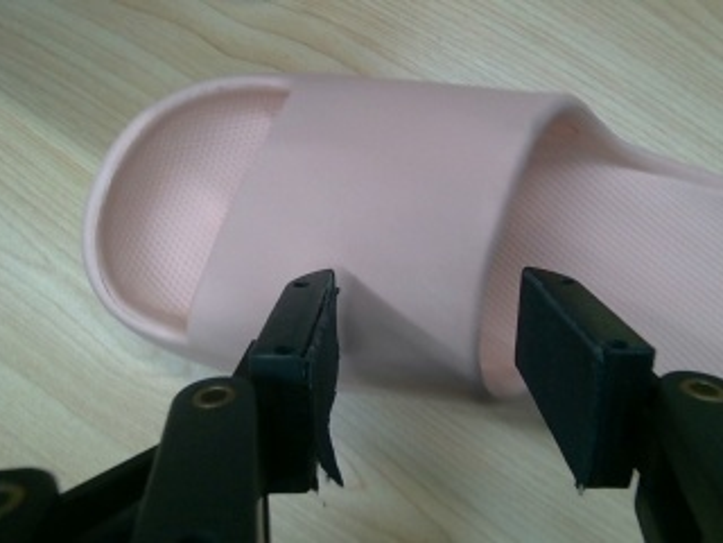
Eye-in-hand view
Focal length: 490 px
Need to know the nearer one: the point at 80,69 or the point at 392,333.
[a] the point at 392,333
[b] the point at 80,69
[a] the point at 392,333
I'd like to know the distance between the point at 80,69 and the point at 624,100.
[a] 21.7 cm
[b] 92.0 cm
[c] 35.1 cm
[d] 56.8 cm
[a] 21.7 cm
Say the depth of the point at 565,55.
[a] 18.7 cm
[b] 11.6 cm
[a] 18.7 cm
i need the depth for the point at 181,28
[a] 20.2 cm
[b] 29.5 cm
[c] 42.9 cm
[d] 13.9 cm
[a] 20.2 cm
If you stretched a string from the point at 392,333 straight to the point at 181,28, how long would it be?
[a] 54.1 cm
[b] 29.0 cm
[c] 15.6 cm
[c] 15.6 cm
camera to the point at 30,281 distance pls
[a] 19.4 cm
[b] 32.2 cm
[a] 19.4 cm
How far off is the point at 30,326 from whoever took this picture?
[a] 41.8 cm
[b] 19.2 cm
[b] 19.2 cm
